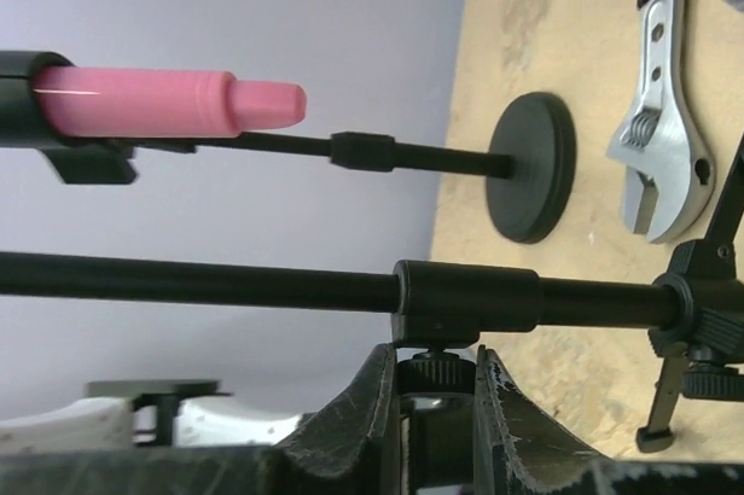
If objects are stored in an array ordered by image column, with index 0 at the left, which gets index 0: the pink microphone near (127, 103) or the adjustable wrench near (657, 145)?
the pink microphone
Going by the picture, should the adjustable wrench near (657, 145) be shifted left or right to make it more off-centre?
right
